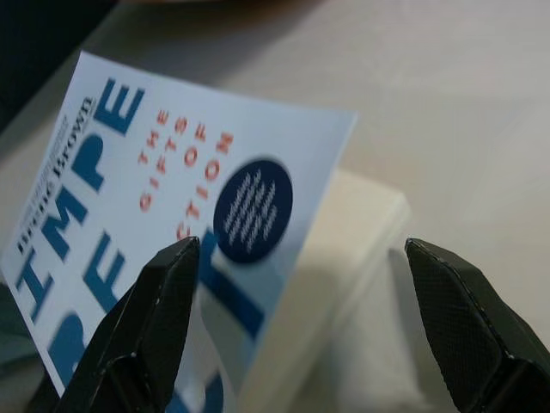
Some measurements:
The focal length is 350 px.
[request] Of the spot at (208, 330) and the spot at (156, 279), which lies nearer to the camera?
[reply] spot at (156, 279)
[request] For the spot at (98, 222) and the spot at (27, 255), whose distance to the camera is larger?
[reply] spot at (27, 255)
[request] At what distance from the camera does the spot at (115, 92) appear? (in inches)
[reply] 6.7
